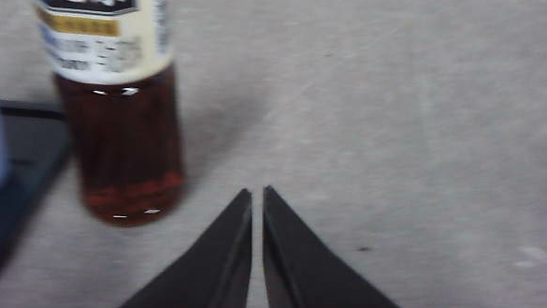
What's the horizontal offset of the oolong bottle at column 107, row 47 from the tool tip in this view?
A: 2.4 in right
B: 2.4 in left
B
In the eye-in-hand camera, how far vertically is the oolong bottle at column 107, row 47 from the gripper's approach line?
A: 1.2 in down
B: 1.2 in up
B
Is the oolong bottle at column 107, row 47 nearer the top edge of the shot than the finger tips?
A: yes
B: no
A
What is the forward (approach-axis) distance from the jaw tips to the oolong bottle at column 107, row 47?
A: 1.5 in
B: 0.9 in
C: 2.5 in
C
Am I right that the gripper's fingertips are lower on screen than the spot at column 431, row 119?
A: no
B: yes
B
